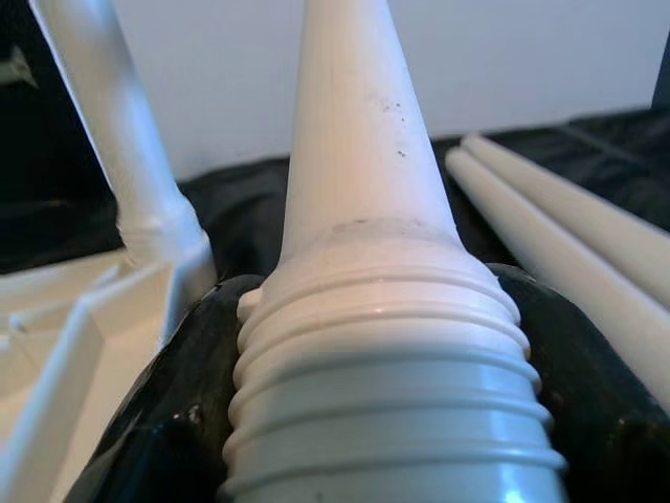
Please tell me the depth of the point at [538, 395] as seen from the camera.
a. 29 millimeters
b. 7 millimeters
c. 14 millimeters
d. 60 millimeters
d. 60 millimeters
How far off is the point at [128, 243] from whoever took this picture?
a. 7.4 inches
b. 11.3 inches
b. 11.3 inches
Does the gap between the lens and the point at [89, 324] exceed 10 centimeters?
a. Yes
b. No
a. Yes
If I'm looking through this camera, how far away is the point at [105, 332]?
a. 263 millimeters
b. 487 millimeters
a. 263 millimeters
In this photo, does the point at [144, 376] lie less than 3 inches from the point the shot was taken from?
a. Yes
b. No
a. Yes
